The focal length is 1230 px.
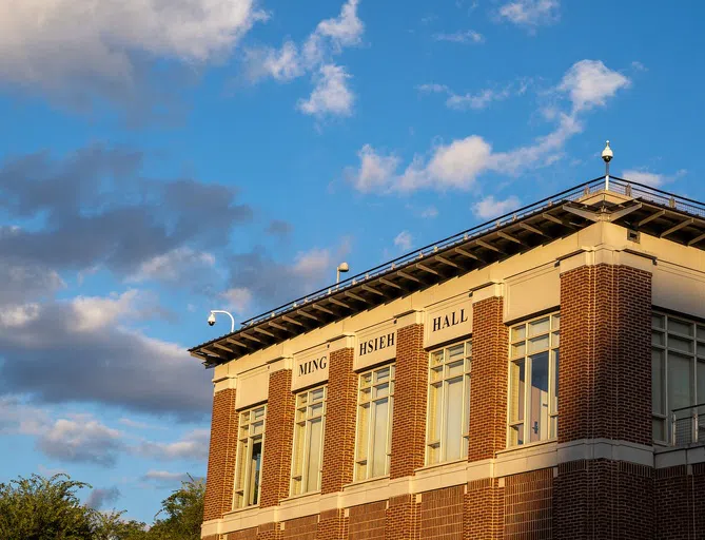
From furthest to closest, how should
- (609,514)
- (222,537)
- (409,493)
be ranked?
(222,537) → (409,493) → (609,514)

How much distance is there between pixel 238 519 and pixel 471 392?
14.2m

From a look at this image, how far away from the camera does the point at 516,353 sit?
117ft

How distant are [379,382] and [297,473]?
5381 millimetres

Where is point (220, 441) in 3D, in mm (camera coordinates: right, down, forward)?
(-5214, 6778, 48531)

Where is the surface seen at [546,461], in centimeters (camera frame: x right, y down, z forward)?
(526, 519, 3325)

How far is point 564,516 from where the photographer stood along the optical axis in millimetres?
32125

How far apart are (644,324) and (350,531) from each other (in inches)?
504

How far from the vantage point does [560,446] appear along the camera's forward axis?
32.8 m

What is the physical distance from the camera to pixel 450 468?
3666cm

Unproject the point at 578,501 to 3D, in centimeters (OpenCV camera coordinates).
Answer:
(585, 600, 3180)

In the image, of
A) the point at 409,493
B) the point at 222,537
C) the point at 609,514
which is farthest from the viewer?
the point at 222,537

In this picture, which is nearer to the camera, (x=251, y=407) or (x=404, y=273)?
(x=404, y=273)

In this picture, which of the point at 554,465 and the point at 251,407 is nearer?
the point at 554,465

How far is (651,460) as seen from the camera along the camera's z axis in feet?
107

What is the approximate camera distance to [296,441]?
44.7 m

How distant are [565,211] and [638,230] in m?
2.14

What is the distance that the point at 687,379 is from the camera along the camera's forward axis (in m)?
34.3

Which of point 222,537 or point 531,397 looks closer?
point 531,397

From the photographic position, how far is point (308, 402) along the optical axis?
147 feet

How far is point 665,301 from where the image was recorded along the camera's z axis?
34062 mm

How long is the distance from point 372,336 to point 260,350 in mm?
7629

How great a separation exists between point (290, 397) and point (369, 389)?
4.57m
